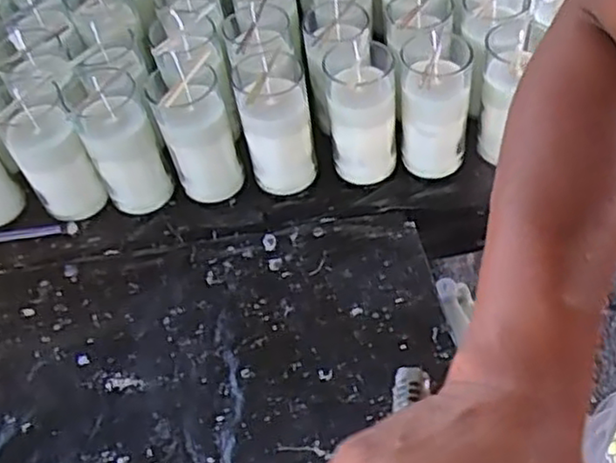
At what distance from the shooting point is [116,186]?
2.296 feet

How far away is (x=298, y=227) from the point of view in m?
0.692

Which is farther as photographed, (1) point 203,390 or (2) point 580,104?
(1) point 203,390

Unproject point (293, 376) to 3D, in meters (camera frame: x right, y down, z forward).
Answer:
(-0.012, 0.128, 0.604)

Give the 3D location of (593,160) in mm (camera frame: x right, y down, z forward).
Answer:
(136, -34, 320)

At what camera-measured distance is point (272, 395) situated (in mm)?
594

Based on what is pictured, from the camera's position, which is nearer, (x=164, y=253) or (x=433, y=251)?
(x=164, y=253)

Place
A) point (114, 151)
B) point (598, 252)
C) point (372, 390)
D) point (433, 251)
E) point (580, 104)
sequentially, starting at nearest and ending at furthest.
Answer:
point (598, 252) < point (580, 104) < point (372, 390) < point (114, 151) < point (433, 251)

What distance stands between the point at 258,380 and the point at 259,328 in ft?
0.169

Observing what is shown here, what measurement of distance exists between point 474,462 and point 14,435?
1.636 ft

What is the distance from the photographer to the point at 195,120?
0.653m

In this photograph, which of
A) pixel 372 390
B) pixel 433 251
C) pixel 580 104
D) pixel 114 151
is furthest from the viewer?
pixel 433 251

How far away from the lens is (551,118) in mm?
331

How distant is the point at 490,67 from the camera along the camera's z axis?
0.664m

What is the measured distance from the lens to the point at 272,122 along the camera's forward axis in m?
0.653

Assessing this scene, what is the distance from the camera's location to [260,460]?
56.0 cm

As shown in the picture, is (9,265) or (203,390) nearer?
(203,390)

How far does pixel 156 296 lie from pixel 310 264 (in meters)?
0.149

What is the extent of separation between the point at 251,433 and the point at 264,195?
0.846ft

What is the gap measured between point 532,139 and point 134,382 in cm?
42.8

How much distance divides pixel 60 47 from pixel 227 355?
13.66 inches

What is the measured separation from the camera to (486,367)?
0.266 metres

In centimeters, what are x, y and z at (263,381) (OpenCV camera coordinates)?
(-3.8, 13.2, 60.4)
